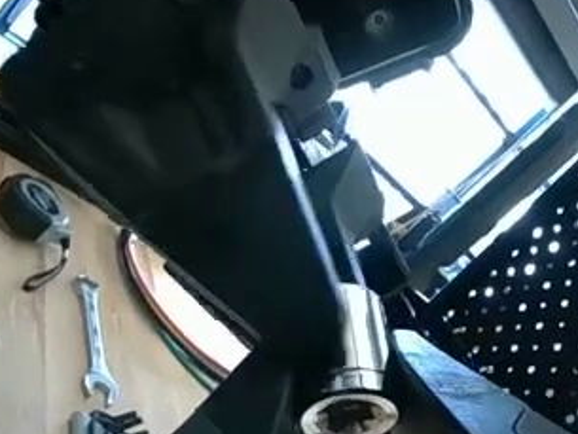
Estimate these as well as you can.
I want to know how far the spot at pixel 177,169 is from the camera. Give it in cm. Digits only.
10.8
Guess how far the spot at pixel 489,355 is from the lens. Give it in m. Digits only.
0.484
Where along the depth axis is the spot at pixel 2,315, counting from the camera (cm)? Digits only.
43.7
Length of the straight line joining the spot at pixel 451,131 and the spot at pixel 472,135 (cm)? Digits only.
17.6
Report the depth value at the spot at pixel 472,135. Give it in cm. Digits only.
419.2
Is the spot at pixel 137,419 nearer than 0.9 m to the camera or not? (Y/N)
Y
